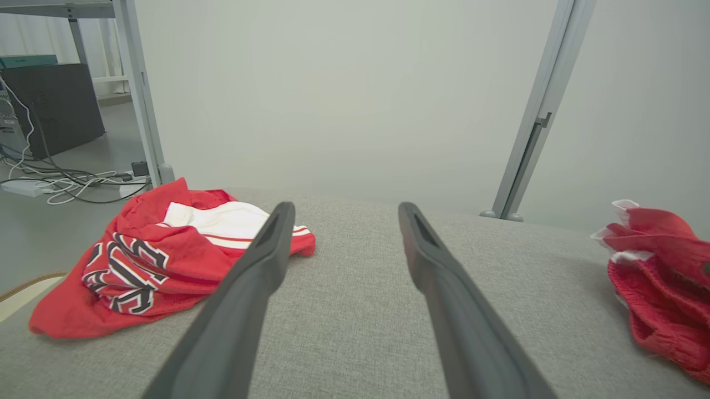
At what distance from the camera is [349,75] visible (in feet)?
2.091

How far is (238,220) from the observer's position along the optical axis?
0.318 metres

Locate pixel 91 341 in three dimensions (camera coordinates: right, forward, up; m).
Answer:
(-0.208, 0.204, -0.117)

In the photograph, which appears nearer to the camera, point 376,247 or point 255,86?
point 376,247

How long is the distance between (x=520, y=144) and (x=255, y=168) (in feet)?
2.293

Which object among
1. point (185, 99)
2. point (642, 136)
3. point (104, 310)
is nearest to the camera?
point (104, 310)

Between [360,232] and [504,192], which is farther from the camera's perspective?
[504,192]

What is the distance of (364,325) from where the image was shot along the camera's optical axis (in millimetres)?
230

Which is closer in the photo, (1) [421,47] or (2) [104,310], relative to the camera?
(2) [104,310]

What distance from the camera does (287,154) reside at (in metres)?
0.752

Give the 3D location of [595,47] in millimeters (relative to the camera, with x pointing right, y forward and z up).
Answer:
(496, 530, 303)

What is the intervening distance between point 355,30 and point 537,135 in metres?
0.484

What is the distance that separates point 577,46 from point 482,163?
11.93 inches

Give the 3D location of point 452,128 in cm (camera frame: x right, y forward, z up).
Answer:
(23.5, 64.8, 15.8)

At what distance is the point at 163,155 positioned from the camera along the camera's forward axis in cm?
82.4

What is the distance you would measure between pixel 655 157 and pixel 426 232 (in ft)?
2.775

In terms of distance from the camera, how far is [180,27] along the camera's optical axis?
0.653 m

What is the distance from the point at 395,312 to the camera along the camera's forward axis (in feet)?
0.792

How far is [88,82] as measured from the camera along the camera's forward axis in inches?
57.62

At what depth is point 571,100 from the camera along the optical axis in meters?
0.579

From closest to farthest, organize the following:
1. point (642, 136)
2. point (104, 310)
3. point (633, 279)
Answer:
point (104, 310)
point (633, 279)
point (642, 136)

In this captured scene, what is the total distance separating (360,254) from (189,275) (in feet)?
0.556

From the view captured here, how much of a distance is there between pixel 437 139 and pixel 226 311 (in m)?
0.666
